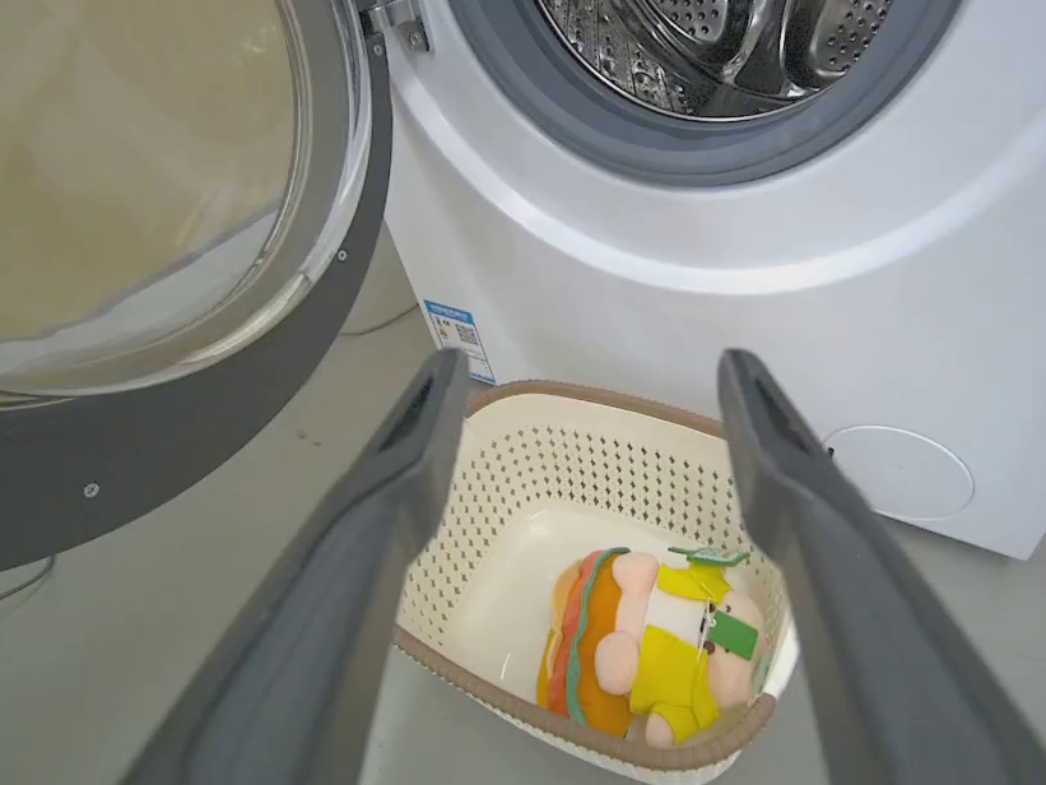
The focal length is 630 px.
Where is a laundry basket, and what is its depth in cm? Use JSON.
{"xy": [591, 469], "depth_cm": 57.5}
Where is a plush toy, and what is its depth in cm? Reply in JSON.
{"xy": [654, 641], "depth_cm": 41.4}
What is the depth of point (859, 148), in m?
0.372
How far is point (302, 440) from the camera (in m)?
0.763
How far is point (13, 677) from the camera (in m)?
0.570
